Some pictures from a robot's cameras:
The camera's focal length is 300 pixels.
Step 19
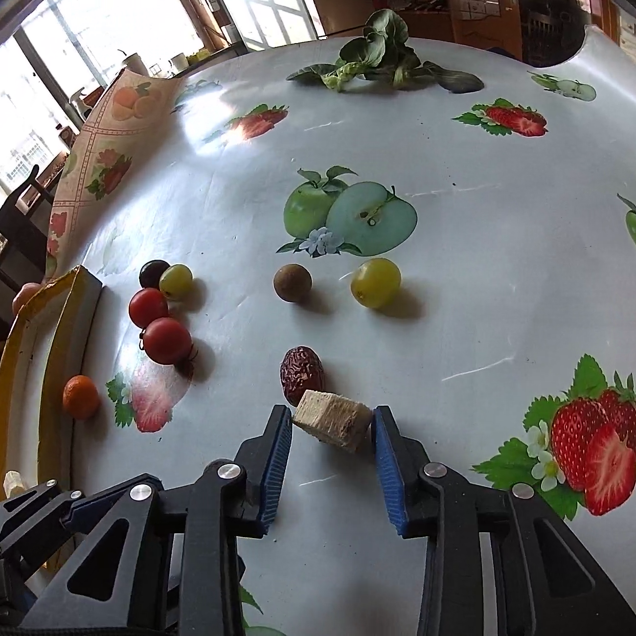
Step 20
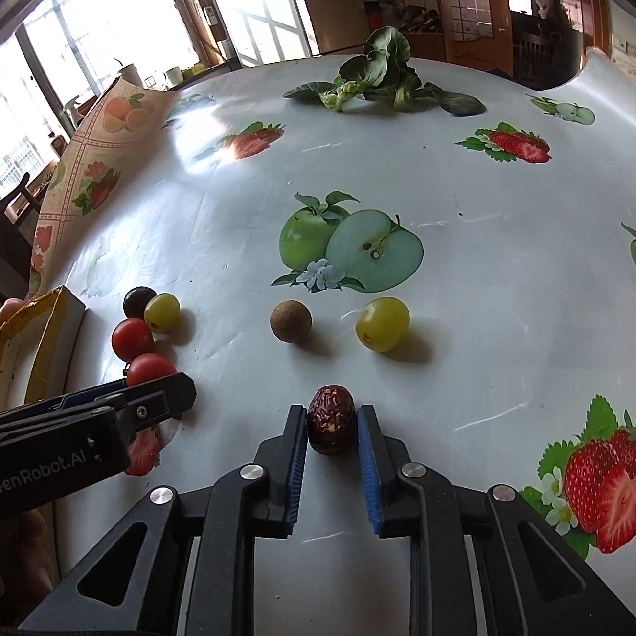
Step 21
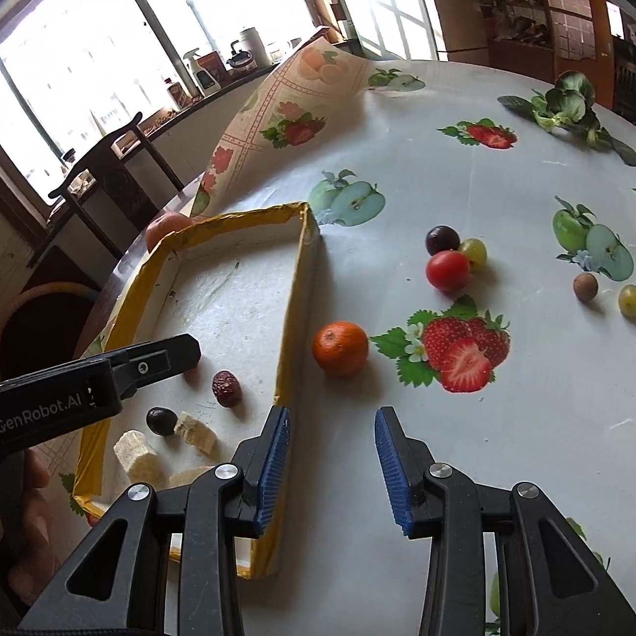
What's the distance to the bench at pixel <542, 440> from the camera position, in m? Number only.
0.138
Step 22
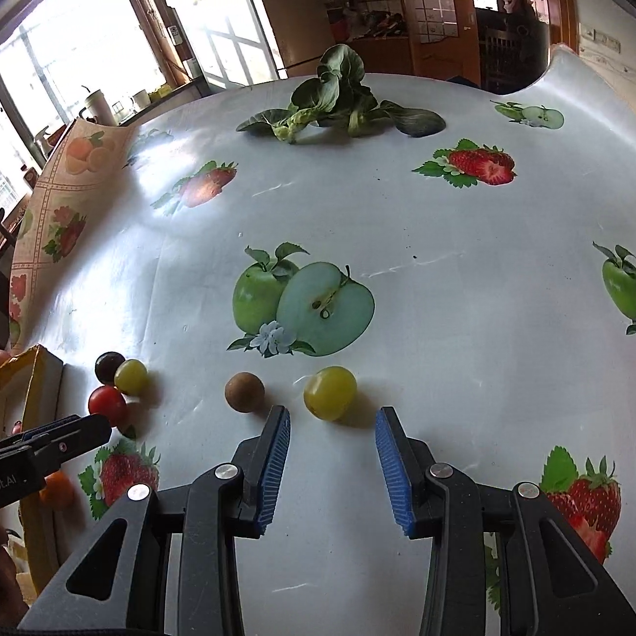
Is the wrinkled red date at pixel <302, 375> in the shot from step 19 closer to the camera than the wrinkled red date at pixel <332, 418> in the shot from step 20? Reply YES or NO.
NO
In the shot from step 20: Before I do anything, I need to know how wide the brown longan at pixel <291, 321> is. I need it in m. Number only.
0.021
